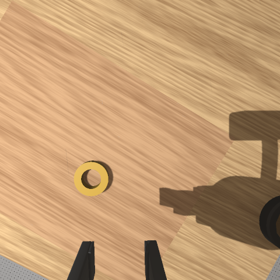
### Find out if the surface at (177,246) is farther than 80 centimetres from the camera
no

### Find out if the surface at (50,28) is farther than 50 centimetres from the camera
no

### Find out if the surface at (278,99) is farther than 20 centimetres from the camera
yes

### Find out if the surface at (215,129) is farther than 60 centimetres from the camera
no

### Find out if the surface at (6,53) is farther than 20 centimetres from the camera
yes

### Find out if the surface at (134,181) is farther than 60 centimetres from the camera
no

